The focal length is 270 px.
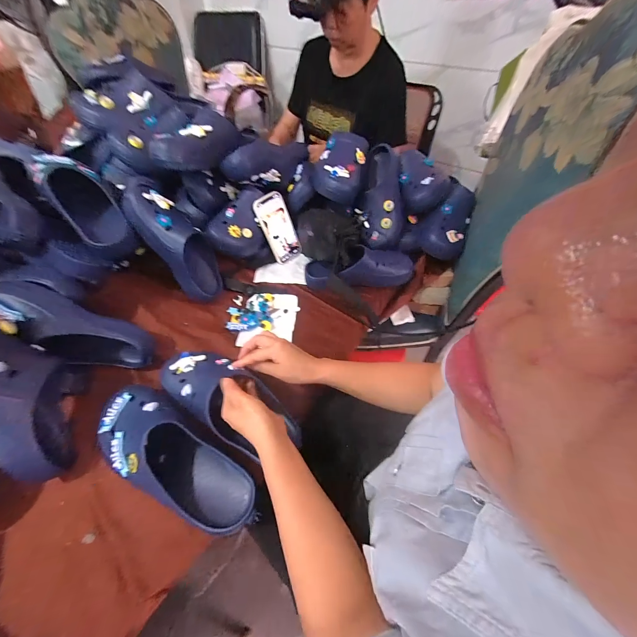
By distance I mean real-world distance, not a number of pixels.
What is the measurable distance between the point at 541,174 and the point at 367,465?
1.965ft

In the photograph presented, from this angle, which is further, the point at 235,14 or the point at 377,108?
the point at 235,14

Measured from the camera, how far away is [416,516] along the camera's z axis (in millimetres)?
242

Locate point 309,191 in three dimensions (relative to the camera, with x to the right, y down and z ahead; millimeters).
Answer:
(-22, -312, 675)

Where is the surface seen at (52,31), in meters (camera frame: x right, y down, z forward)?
(-0.825, -0.890, 0.850)

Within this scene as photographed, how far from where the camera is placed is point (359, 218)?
0.695 meters

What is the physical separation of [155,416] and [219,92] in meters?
2.225

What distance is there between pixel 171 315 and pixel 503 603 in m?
0.678

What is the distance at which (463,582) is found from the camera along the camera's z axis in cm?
16.2

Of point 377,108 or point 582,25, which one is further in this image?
point 377,108

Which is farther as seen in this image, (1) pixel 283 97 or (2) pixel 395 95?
(1) pixel 283 97

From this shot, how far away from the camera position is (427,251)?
70.3cm

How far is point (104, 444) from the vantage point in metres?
0.419

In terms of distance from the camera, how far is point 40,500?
0.414 m

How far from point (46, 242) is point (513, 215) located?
909 mm

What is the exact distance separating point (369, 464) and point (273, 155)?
0.719 m

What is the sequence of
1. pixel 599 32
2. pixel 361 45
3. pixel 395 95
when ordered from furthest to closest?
pixel 395 95 → pixel 361 45 → pixel 599 32

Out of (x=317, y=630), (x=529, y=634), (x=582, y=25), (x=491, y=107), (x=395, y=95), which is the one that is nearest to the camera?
(x=529, y=634)

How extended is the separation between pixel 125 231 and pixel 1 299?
0.746 ft

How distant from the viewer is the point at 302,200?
695 millimetres

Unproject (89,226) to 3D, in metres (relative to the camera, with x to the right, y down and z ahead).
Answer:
(-0.451, -0.182, 0.540)

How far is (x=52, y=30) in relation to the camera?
0.849 metres

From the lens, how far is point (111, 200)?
0.545 m
